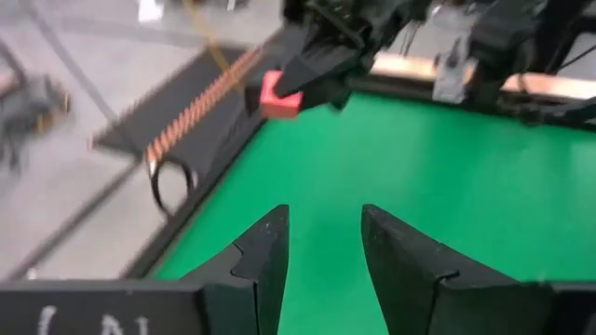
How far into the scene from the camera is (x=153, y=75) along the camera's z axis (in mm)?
2477

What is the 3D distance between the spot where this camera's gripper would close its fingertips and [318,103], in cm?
20.1

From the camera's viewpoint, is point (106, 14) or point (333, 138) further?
point (106, 14)

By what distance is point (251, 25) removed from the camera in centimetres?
308.0

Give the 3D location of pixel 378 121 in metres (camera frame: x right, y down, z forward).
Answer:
(0.140, -0.088, 0.541)

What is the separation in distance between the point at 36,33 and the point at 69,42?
676mm

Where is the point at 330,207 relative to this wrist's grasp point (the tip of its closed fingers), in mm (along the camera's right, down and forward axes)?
(30, 33, 307)

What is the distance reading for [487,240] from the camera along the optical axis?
0.36 meters

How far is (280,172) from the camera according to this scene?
0.47 metres

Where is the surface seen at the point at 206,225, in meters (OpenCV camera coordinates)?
(-0.128, 0.075, 0.408)

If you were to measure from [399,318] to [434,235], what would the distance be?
12.99 inches

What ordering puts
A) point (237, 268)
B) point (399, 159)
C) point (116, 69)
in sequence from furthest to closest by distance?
point (116, 69)
point (399, 159)
point (237, 268)

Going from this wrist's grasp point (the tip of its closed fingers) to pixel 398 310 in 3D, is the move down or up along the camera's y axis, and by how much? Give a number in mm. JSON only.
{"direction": "down", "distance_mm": 19}

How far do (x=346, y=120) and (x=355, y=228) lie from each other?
231 millimetres

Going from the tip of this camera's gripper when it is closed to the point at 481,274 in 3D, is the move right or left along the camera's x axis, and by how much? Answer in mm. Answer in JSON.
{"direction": "right", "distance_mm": 26}

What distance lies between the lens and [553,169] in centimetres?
43.5

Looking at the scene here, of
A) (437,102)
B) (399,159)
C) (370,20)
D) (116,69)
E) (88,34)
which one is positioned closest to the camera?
(370,20)

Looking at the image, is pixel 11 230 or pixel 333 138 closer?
pixel 333 138

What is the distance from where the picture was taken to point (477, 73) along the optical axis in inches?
20.80

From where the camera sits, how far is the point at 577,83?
0.57m

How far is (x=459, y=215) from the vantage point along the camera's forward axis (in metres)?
0.39

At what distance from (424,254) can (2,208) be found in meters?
2.24

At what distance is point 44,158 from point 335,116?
6.960 feet

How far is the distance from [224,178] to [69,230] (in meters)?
1.46

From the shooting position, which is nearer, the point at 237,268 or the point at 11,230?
the point at 237,268

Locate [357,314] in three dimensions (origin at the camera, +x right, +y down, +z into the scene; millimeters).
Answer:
(60, 153, 317)

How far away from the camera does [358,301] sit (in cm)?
32.6
